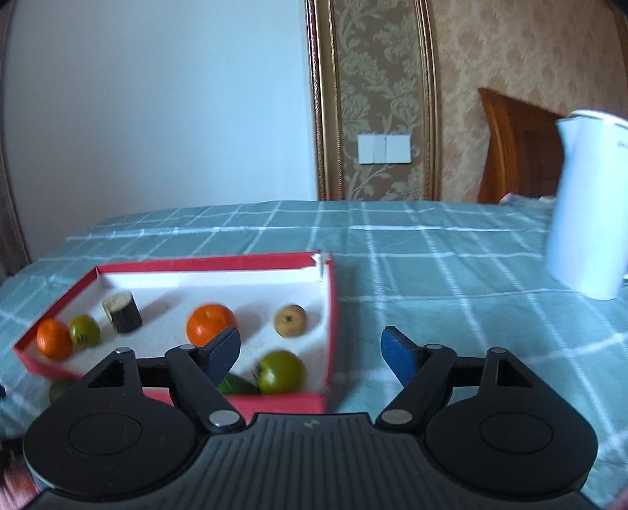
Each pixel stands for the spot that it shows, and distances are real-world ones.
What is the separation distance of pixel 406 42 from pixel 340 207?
625 millimetres

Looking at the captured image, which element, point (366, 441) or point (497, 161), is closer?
point (366, 441)

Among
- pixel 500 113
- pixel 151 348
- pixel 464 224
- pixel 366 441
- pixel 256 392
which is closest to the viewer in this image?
pixel 366 441

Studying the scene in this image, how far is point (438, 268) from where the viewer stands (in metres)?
0.343

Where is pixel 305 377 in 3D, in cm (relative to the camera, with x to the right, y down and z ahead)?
(-0.4, 7.7, 18.5)

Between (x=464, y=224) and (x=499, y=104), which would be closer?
(x=464, y=224)

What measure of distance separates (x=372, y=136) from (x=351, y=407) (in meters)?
0.794

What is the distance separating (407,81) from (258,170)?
548 millimetres

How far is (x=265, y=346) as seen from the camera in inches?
9.42

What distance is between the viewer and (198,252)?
433 millimetres

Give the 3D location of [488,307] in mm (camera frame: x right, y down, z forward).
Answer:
(182, 47, 261)

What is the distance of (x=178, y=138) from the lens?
794mm

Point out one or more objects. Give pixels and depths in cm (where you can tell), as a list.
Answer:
- small brown fruit (290, 320): 23.3 cm
- white kettle (589, 204)
- red tray (329, 314)

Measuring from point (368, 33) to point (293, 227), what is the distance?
0.672 metres

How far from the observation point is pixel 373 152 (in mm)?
823

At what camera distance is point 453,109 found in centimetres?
84.5

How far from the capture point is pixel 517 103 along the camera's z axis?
81.1cm

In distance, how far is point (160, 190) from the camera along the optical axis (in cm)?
85.3
